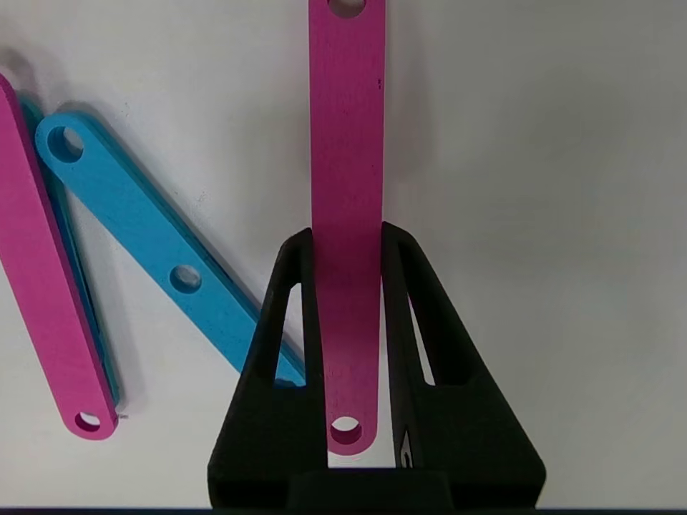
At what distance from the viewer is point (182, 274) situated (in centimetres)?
14.3

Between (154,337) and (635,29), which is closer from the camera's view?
(635,29)

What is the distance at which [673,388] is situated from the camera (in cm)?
16.3

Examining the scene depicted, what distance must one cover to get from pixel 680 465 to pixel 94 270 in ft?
0.719

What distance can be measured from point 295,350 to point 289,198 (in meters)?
0.053

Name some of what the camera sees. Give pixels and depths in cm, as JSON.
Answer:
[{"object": "diagonal", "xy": [149, 236], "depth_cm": 13.4}]

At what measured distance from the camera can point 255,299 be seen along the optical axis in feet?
0.493

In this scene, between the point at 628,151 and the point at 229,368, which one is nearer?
the point at 628,151

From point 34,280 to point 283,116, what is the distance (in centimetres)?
9.1

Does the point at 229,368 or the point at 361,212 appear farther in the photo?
the point at 229,368

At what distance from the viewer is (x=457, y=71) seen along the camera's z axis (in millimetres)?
122

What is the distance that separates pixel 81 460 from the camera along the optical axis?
0.605 ft

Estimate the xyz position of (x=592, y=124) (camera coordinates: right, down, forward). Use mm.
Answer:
(65, -35, 127)

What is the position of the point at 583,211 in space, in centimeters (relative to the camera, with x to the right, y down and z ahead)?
(6.8, -1.3, 13.7)

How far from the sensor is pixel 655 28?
0.387 ft

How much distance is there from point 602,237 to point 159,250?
130mm

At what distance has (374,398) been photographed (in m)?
0.141

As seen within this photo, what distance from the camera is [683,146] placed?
13.0 centimetres
